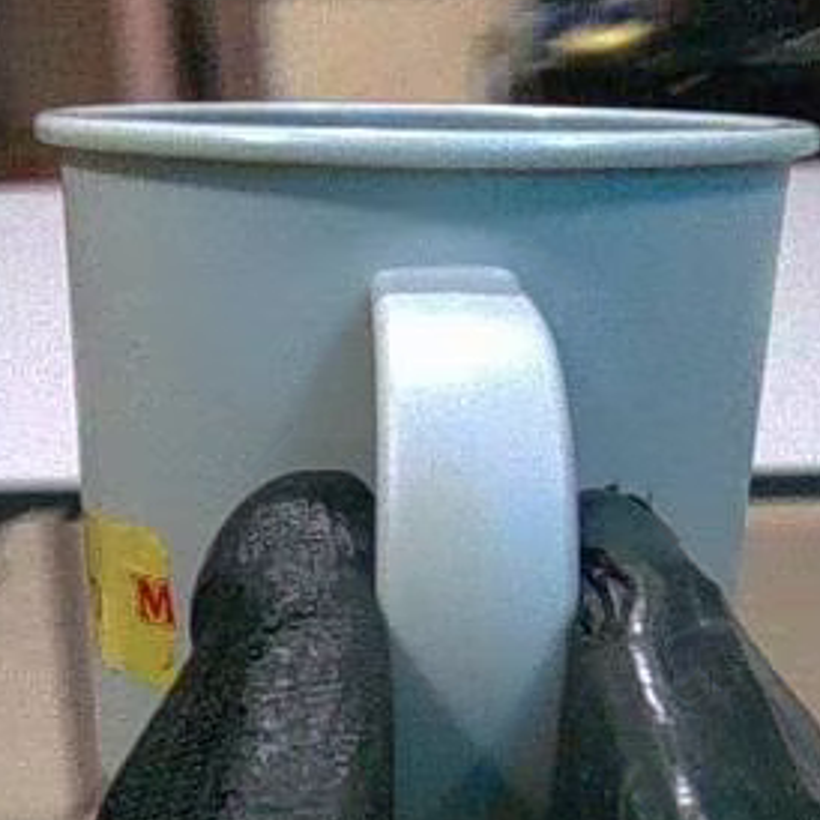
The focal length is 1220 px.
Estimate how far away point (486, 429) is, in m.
0.077
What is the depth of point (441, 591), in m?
0.074
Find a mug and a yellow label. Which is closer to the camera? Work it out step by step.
Mug: at (492, 312), depth: about 8.5 cm
Yellow label: at (133, 597), depth: about 12.4 cm
Comparison: 8.5 < 12.4
Answer: mug
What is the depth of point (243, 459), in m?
0.107
